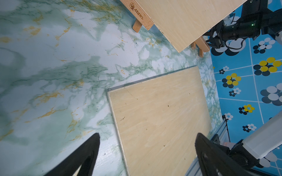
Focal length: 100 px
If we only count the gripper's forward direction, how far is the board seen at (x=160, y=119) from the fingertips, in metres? 0.142 m
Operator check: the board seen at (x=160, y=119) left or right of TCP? Right
